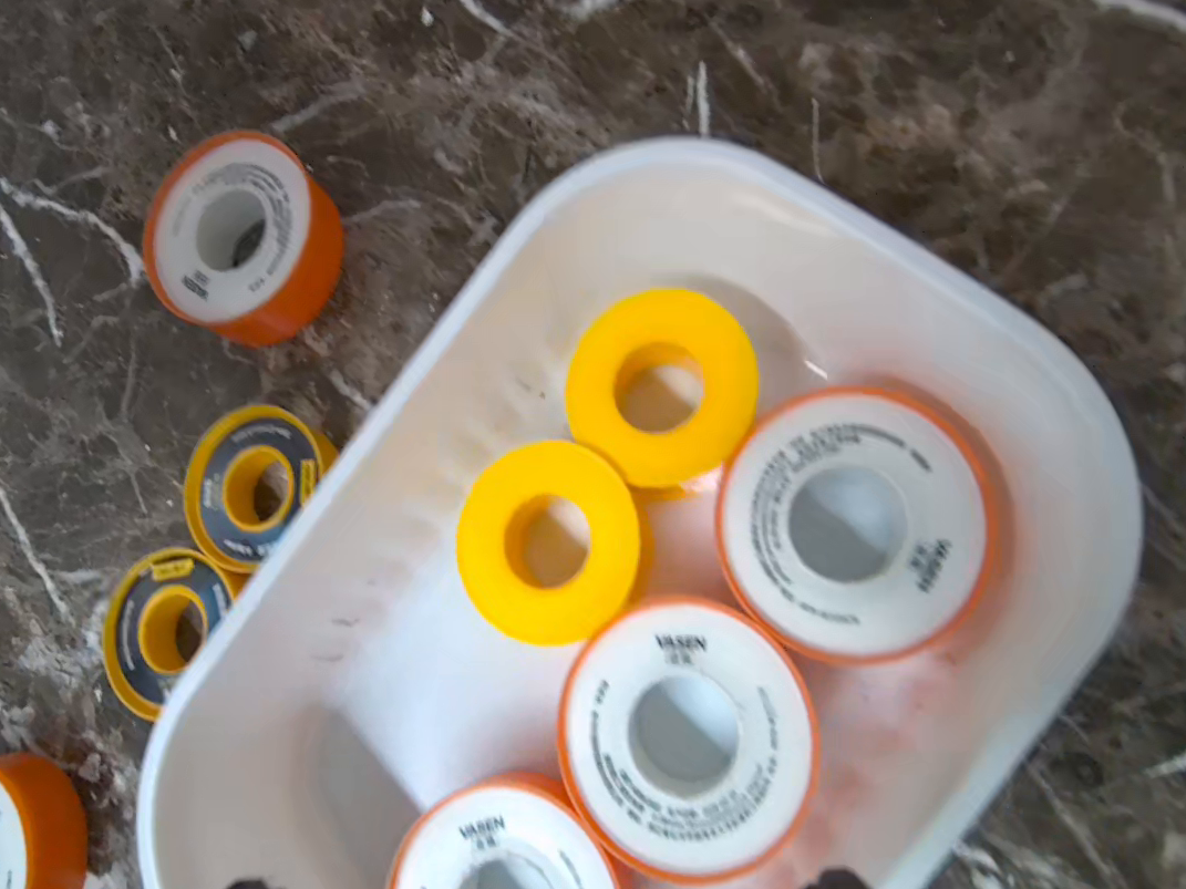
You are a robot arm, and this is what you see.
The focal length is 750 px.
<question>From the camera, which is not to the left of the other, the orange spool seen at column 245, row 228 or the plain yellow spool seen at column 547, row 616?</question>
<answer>the plain yellow spool</answer>
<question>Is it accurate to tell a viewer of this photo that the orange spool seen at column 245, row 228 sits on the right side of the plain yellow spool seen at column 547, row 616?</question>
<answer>no</answer>
